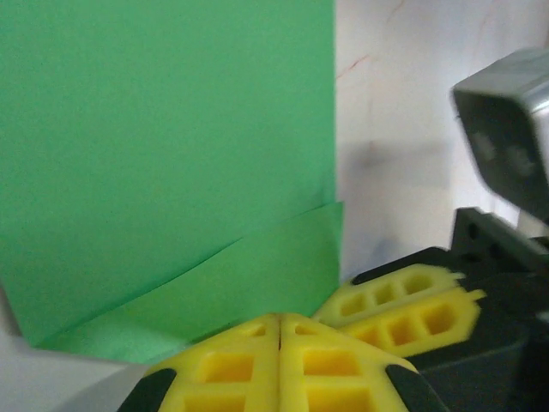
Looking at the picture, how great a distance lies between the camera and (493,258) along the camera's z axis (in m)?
0.12

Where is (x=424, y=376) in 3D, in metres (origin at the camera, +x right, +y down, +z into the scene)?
(0.039, 0.045, 0.088)

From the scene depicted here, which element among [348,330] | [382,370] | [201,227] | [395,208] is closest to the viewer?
[382,370]

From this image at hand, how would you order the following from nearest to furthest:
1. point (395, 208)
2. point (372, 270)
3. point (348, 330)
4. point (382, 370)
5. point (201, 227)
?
point (382, 370)
point (201, 227)
point (348, 330)
point (372, 270)
point (395, 208)

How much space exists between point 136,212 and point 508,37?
0.34 meters

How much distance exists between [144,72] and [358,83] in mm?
86

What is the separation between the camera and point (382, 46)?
0.14 m

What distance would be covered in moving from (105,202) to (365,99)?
107 millimetres

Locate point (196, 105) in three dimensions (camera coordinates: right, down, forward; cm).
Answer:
(-1.9, -2.4, 8.1)

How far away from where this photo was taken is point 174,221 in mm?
82

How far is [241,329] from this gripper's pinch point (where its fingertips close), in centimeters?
1.7

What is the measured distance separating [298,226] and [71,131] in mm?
72

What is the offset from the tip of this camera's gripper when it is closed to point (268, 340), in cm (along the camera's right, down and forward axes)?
(-0.3, -0.5, -1.9)

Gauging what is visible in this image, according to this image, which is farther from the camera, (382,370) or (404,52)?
(404,52)

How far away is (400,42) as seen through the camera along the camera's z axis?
0.15 metres

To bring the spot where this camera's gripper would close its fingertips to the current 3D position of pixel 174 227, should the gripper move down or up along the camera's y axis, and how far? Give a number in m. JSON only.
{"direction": "up", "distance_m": 0.030}

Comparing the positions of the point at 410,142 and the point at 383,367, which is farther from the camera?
the point at 410,142

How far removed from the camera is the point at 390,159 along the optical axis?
160 mm

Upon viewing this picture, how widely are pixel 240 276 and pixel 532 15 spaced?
425 mm

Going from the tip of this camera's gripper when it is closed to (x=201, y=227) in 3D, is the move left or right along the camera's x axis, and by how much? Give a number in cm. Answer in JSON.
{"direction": "left", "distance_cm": 2.1}

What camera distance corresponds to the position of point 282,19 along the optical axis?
97 mm

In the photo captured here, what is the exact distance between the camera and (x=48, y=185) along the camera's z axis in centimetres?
6.1

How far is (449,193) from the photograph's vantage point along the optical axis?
23.2 cm

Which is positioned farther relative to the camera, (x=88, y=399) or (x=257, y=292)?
(x=257, y=292)

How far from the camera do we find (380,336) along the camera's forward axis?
10.4cm

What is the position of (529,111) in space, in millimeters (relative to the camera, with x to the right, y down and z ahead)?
(60, -22, 79)

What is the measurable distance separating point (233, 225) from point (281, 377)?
4.5cm
